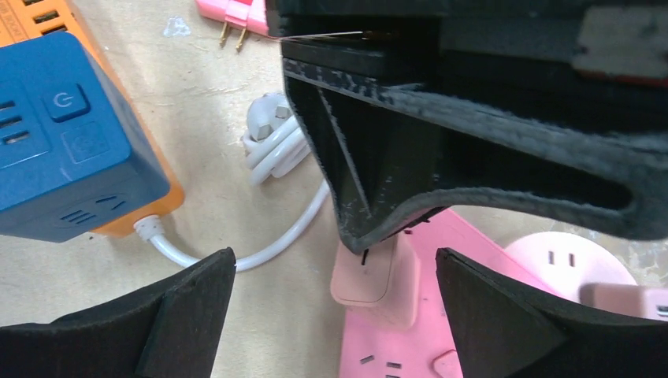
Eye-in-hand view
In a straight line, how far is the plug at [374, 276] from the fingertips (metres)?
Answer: 0.019 m
